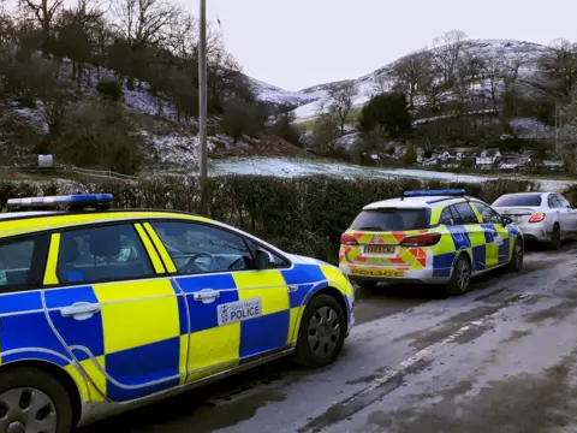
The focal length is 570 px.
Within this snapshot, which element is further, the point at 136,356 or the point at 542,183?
the point at 542,183

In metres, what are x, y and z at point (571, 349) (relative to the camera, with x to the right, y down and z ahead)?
(2.86, 1.34, 5.54)

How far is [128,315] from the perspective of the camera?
11.9 feet

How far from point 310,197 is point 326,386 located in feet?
24.6

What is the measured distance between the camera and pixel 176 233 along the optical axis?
4.30m

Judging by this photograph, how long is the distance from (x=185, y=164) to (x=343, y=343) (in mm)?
40067

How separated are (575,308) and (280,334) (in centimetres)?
473

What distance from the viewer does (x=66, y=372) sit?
132 inches

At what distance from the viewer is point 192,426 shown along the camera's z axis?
4004 millimetres

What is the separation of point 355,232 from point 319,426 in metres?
4.74

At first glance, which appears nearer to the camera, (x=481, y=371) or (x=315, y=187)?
(x=481, y=371)

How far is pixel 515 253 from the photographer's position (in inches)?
410

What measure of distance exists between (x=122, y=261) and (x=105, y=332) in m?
0.52

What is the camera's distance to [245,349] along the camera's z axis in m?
4.43

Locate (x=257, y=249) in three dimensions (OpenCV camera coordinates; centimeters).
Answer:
(-25, 28, 476)

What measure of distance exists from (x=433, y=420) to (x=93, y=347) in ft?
7.68

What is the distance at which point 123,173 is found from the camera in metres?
31.0

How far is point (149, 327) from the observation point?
3.72 metres

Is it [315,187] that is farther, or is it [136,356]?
[315,187]

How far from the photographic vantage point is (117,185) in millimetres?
9584

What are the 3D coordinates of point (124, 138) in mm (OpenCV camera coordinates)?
(-9044, -4289, 31935)

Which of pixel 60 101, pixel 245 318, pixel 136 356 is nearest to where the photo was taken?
pixel 136 356

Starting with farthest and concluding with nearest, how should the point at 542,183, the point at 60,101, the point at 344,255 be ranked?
1. the point at 60,101
2. the point at 542,183
3. the point at 344,255
